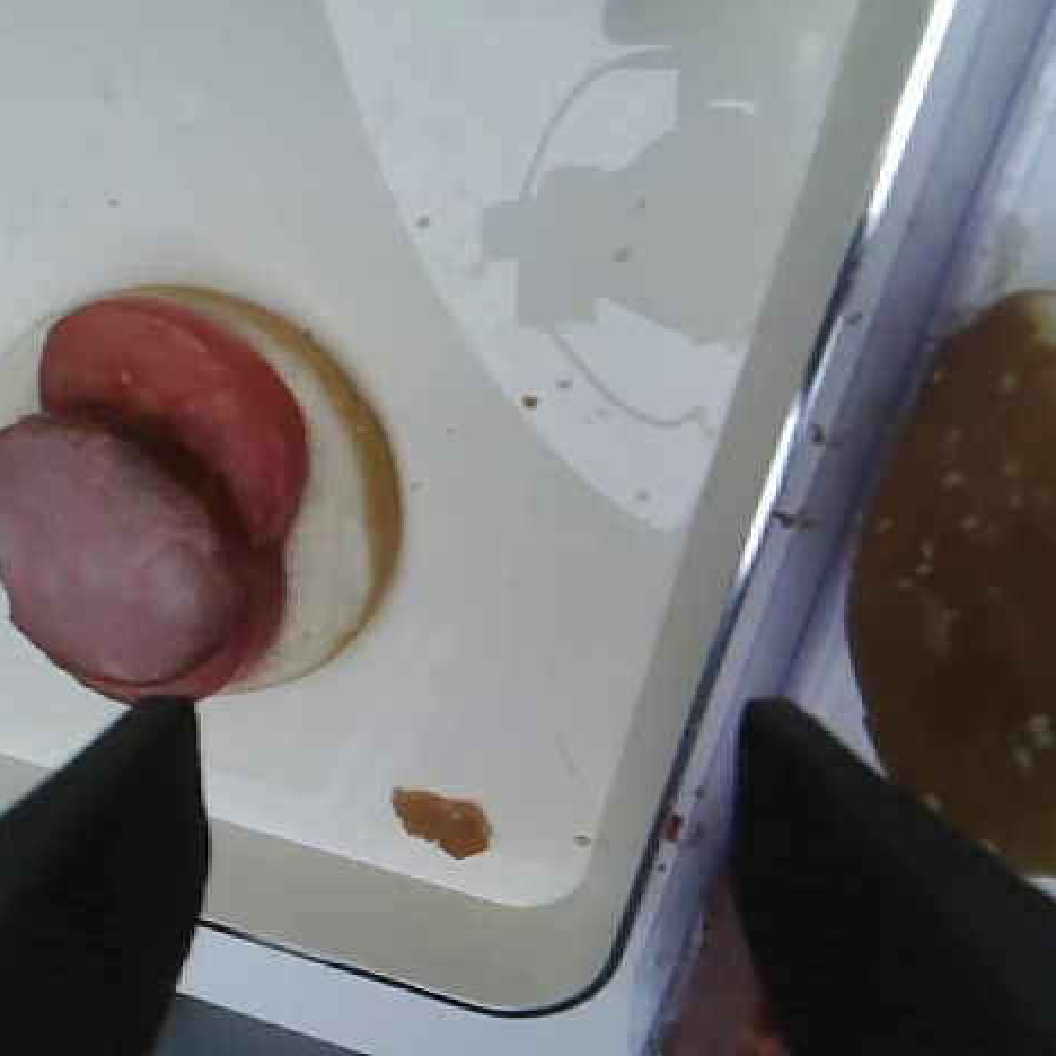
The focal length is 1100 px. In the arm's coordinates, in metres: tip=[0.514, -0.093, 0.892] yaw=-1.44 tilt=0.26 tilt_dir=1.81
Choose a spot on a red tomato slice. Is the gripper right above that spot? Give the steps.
Red tomato slice: at (141, 357)
Going straight down, the gripper lands at: (612, 427)
Gap right in the image ~ -0.088 m
Gap up in the image ~ 0.015 m
Image right, in the arm's axes = (cos(yaw), sin(yaw)) = (cos(-1.44), sin(-1.44)) = (0.130, -0.991)
Image up, in the arm's axes = (-sin(yaw), cos(yaw)) = (0.991, 0.130)
Move = gap right * image right + gap up * image up = -0.088 * (0.130, -0.991) + 0.015 * (0.991, 0.130) = (0.003, 0.089) m
New position = tip + move = (0.514, -0.093) + (0.003, 0.089) = (0.517, -0.004) m
Length of the move = sqrt(0.003**2 + 0.089**2) = 0.089 m
Lined up (within 0.02 m)? 0.089 >= 0.02, so no
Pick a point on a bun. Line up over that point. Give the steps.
Bun: at (1018, 576)
Going straight down, the gripper lands at: (612, 427)
Gap right in the image ~ 0.060 m
Gap up in the image ~ 0.012 m, ignoring height (the point only appears below the landing spot because of the viewpoint)
Image right, in the arm's axes = (cos(yaw), sin(yaw)) = (cos(-1.44), sin(-1.44)) = (0.130, -0.991)
Image up, in the arm's axes = (-sin(yaw), cos(yaw)) = (0.991, 0.130)
Move = gap right * image right + gap up * image up = 0.060 * (0.130, -0.991) + 0.012 * (0.991, 0.130) = (0.020, -0.058) m
New position = tip + move = (0.514, -0.093) + (0.020, -0.058) = (0.534, -0.151) m
Length of the move = sqrt(0.020**2 + (-0.058)**2) = 0.061 m
Lined up before moving (within 0.02 m)? 0.061 >= 0.02, so no
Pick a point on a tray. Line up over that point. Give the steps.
Tray: at (558, 204)
Going straight down, the gripper lands at: (612, 427)
Gap right in the image ~ -0.012 m
Gap up in the image ~ 0.044 m
Image right, in the arm's axes = (cos(yaw), sin(yaw)) = (cos(-1.44), sin(-1.44)) = (0.130, -0.991)
Image up, in the arm's axes = (-sin(yaw), cos(yaw)) = (0.991, 0.130)
Move = gap right * image right + gap up * image up = -0.012 * (0.130, -0.991) + 0.044 * (0.991, 0.130) = (0.042, 0.018) m
New position = tip + move = (0.514, -0.093) + (0.042, 0.018) = (0.556, -0.075) m
Length of the move = sqrt(0.042**2 + 0.018**2) = 0.046 m
Lined up before moving (within 0.02 m)? 0.046 >= 0.02, so no
